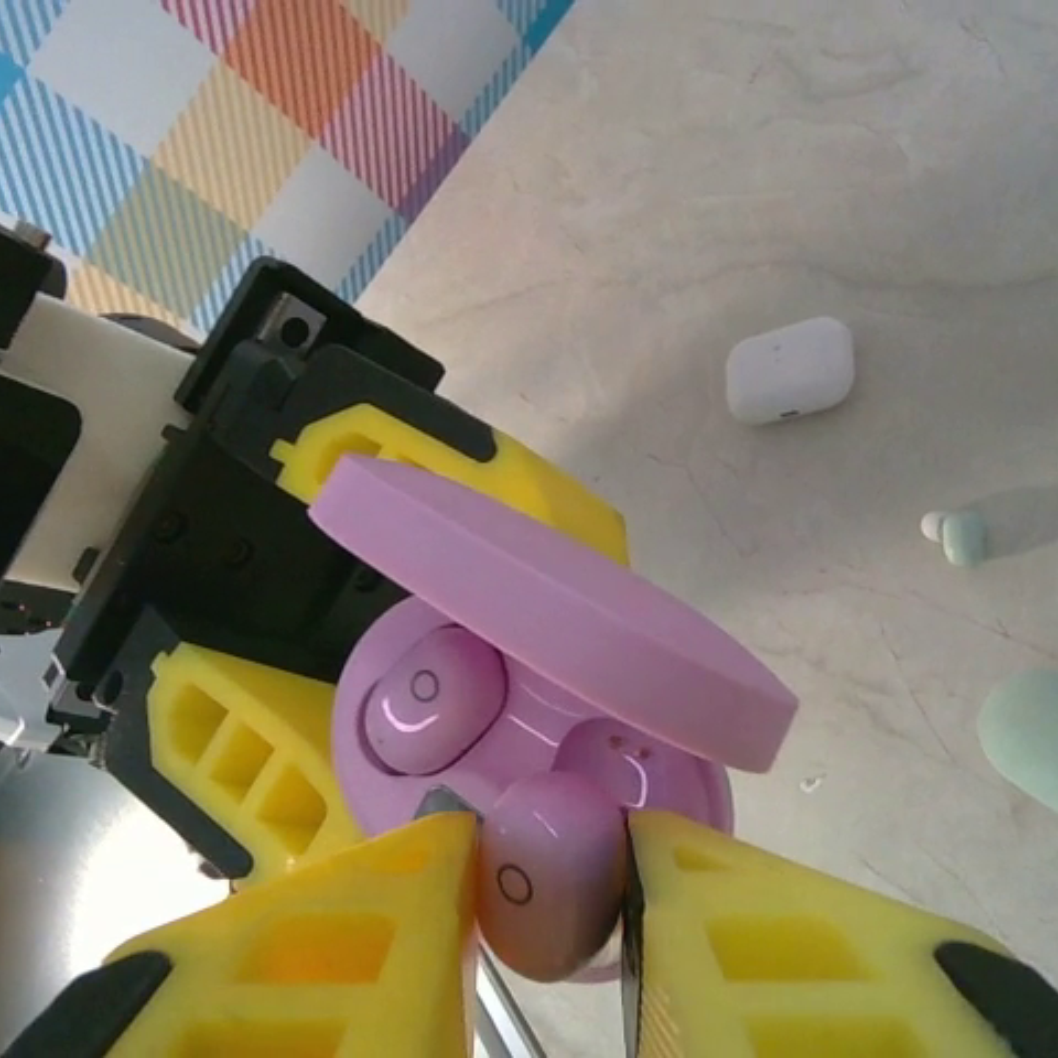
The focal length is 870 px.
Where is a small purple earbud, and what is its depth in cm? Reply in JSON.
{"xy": [554, 832], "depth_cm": 8.2}
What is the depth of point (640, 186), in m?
0.532
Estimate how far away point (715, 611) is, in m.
0.394
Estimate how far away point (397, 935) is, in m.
0.066
